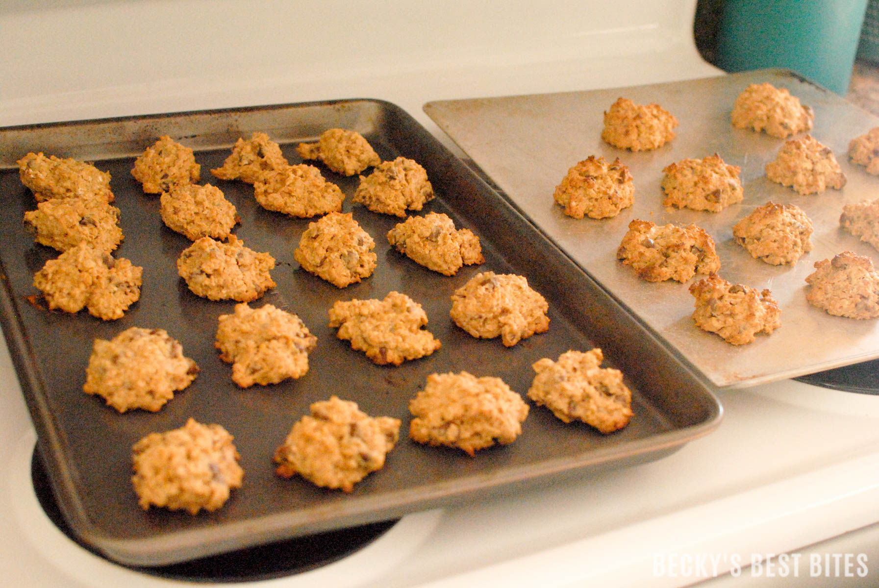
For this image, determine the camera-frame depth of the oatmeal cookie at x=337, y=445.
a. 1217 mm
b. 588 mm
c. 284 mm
b
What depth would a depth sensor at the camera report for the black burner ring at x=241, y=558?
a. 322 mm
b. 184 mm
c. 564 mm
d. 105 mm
c
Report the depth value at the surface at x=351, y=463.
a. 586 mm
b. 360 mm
a
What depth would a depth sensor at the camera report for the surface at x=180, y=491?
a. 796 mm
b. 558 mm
b
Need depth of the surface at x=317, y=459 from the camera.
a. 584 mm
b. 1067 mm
a
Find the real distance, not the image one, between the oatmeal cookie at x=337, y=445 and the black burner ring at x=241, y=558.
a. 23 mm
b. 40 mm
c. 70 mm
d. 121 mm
c
